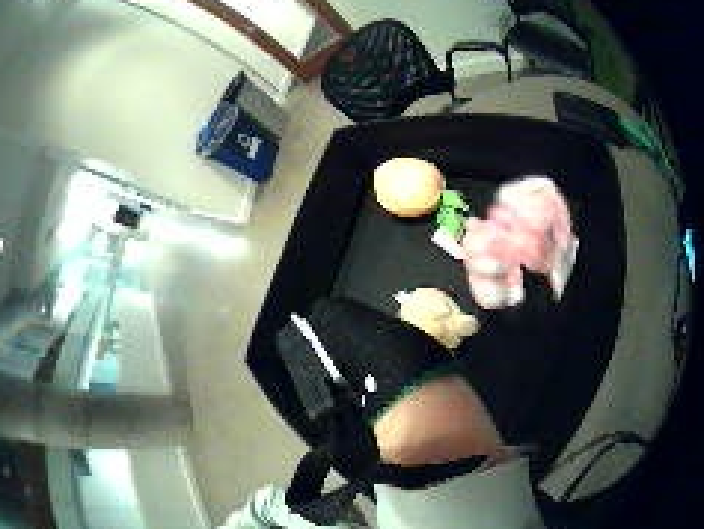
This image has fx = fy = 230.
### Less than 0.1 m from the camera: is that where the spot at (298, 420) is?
no

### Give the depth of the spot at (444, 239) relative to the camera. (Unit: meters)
0.307 m

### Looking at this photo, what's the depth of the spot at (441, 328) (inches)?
10.2 in

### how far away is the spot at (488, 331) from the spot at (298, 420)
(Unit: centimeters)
25.6 cm

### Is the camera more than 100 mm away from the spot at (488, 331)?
yes

